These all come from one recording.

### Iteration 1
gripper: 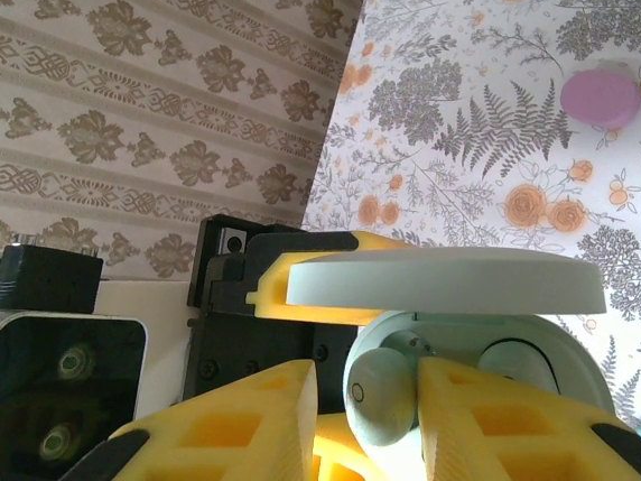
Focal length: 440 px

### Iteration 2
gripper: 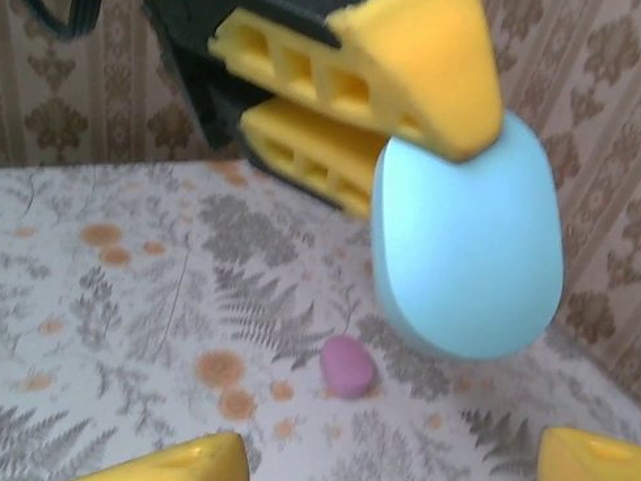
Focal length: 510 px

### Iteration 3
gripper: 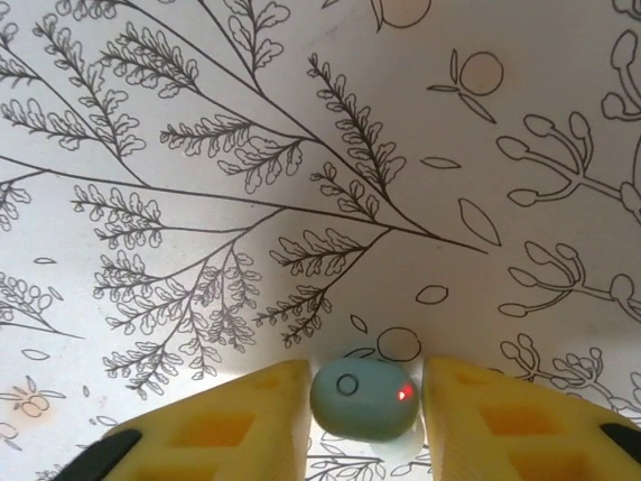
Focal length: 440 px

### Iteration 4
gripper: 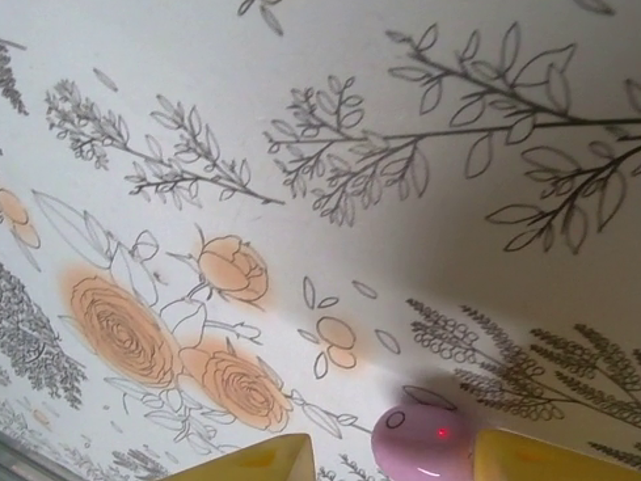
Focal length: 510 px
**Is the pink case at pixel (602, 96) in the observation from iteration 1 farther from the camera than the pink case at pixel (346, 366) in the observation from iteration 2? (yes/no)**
No.

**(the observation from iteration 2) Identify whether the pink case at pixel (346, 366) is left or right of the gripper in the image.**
Left.

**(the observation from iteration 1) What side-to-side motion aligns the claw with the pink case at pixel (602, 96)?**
7.5 in to the right.

